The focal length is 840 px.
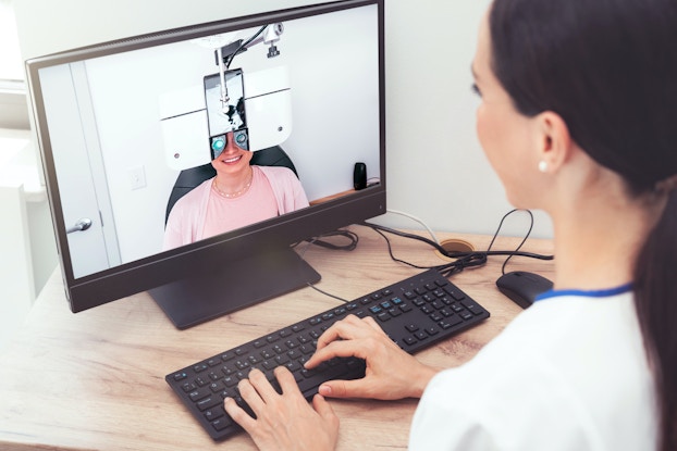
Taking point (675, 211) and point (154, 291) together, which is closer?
point (675, 211)

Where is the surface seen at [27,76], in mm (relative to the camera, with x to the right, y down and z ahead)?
(-391, -188, 1060)

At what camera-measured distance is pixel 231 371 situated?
116 centimetres

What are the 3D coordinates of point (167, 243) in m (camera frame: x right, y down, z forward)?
(-0.26, 0.03, 1.26)

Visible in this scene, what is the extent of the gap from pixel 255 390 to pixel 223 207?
0.31m

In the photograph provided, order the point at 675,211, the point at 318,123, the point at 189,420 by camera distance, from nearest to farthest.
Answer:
1. the point at 675,211
2. the point at 189,420
3. the point at 318,123

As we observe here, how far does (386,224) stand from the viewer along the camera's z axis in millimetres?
1596

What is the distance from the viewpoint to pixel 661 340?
72 cm

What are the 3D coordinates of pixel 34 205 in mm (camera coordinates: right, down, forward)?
(-611, -39, 1691)

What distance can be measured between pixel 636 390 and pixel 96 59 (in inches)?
30.4

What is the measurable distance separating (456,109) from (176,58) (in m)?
0.54

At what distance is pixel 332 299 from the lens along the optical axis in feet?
4.46

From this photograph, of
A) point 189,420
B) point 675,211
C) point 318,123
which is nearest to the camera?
point 675,211

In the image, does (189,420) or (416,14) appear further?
(416,14)

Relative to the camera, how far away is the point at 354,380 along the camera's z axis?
113 cm

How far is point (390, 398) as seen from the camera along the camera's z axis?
1.12 m

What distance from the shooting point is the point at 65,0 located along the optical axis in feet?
4.49

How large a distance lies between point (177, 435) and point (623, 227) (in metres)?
0.62

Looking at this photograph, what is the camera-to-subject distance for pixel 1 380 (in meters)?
1.16

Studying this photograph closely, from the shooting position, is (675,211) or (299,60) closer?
(675,211)

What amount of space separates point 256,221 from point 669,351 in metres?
0.75

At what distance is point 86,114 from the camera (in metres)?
1.12
